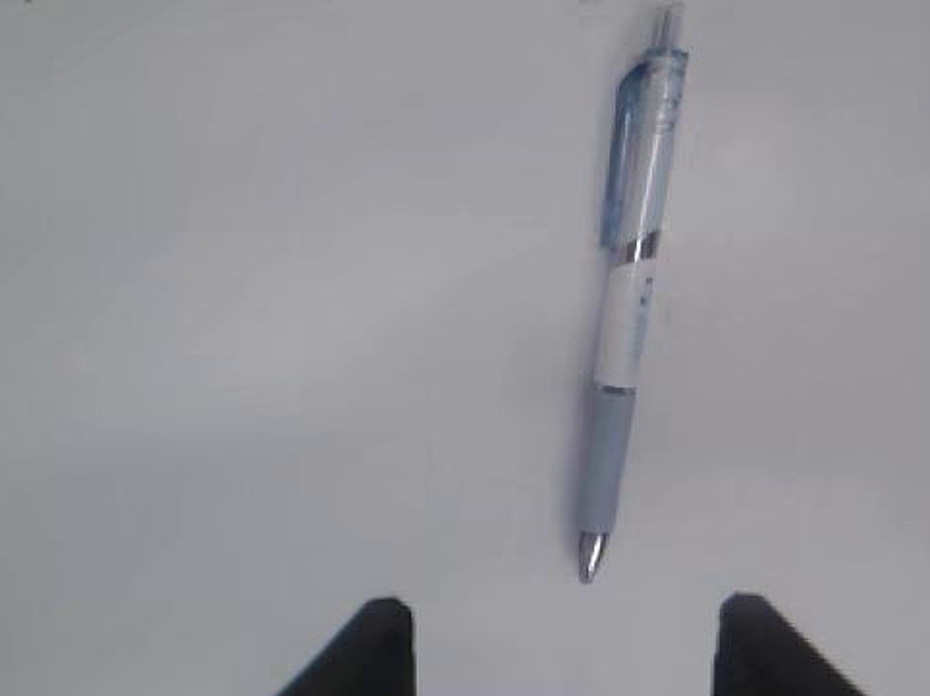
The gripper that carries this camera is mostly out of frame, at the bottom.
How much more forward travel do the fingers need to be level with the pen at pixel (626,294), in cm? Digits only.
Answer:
13.1
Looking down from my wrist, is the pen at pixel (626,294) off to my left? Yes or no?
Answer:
no
